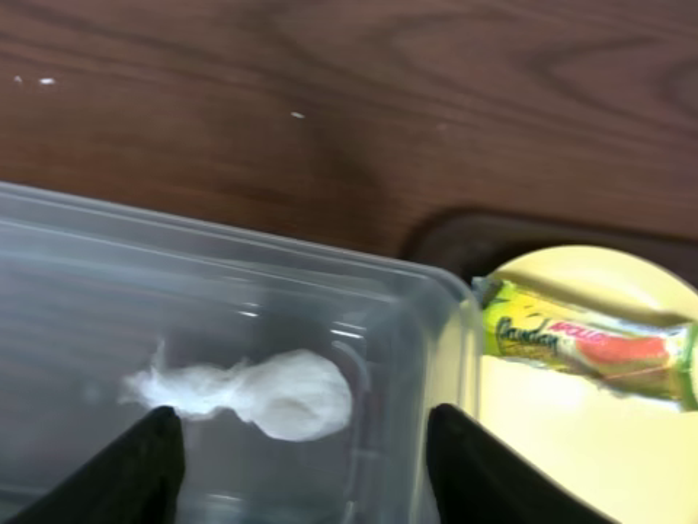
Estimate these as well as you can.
Relative to the claw's center line in the wrist camera, how far up or down is the plate at (x=660, y=465)? Roughly is fine.
Answer:
5 inches down.
Left or right: where is the plate at (x=660, y=465) relative to the jaws?
Answer:
Right.
What's the remaining forward stroke to the plate at (x=660, y=465)? Roughly is fine.
Answer:
4 inches.
